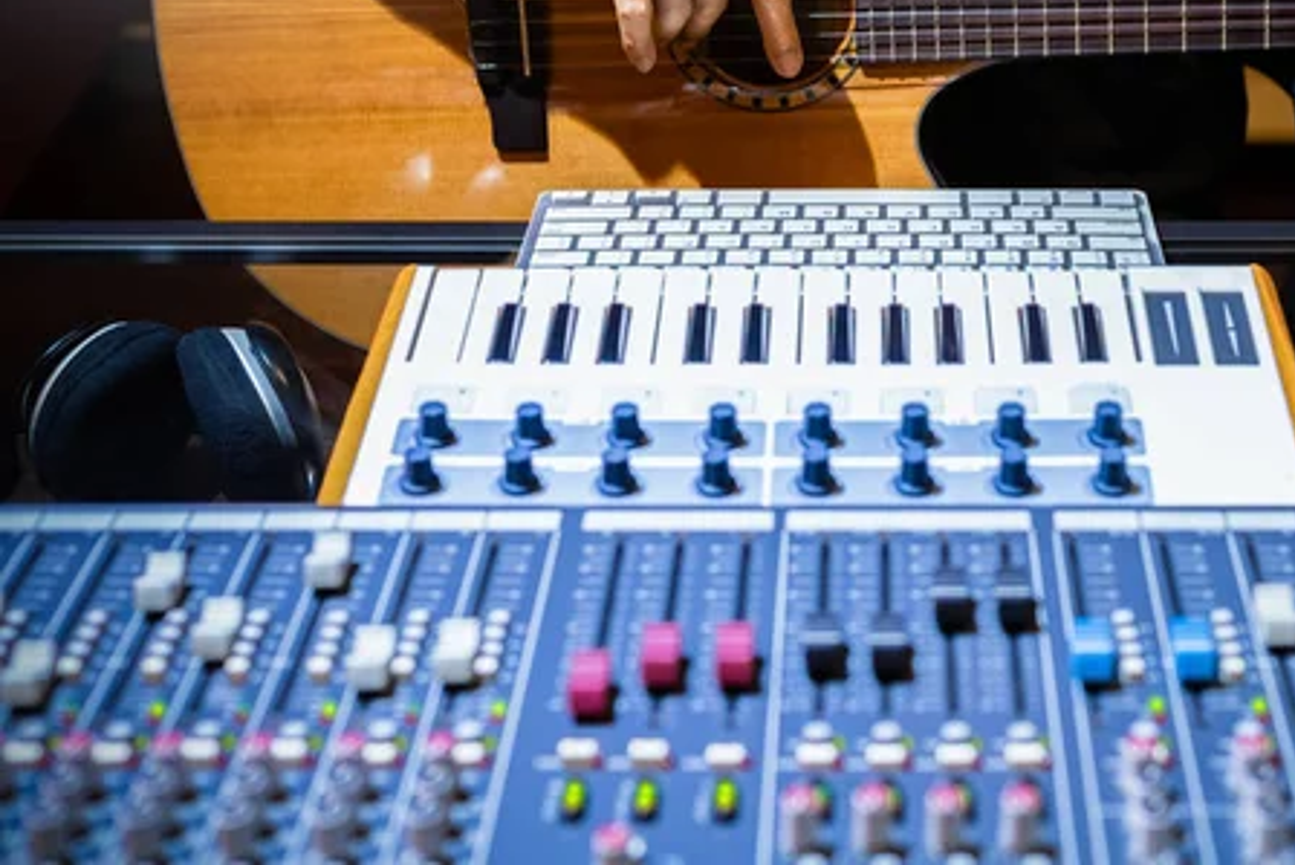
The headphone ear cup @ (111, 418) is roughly 3.1 in across.
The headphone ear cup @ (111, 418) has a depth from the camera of 45.3 in.
